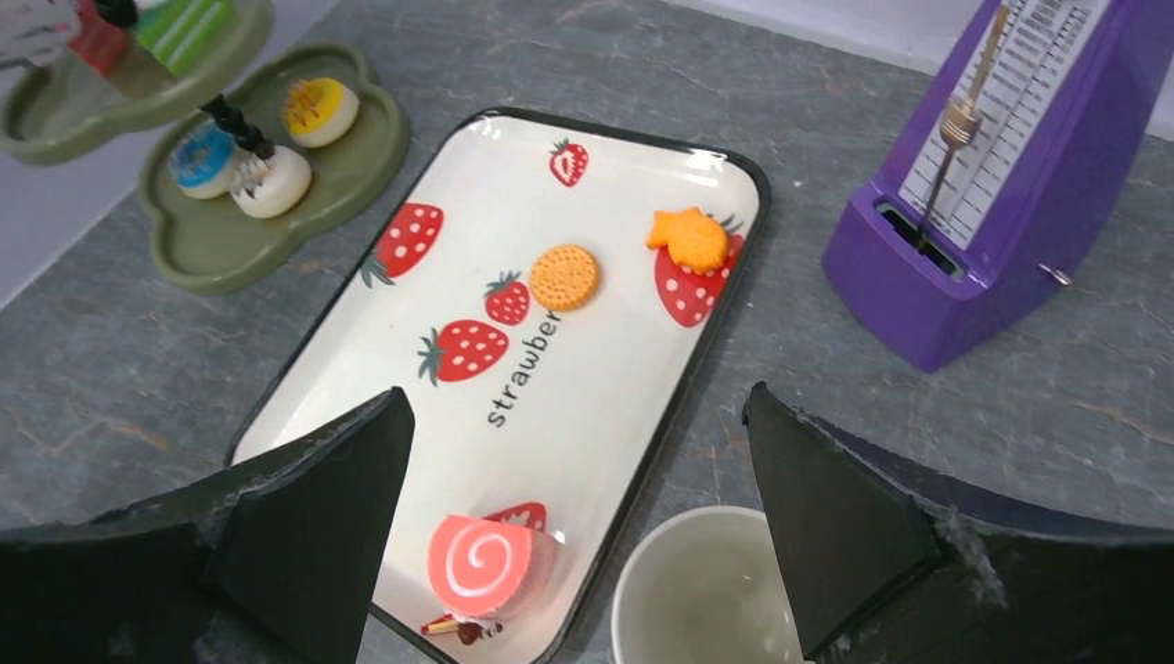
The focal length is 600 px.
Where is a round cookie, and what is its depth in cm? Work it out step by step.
Pixel: (564, 273)
Opposite edges: (530, 278), (598, 278)
Span in the image = 598 − 530 = 68 px
Real span ≈ 4.7 cm
Depth = focal length × real span ÷ span in the image = 600 × 4.7 ÷ 68 = 41.5 cm
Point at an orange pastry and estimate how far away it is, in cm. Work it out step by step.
Pixel: (687, 231)
Opposite edges: (674, 261), (704, 213)
Span in the image = √((704 − 674)² + (261 − 213)²) = 57 px
Real span ≈ 3.6 cm
Depth = focal length × real span ÷ span in the image = 600 × 3.6 ÷ 57 = 37.9 cm
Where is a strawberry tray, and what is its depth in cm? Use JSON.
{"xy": [544, 390], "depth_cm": 37.4}
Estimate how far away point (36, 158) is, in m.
0.390
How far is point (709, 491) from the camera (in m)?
0.324
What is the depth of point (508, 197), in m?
0.454
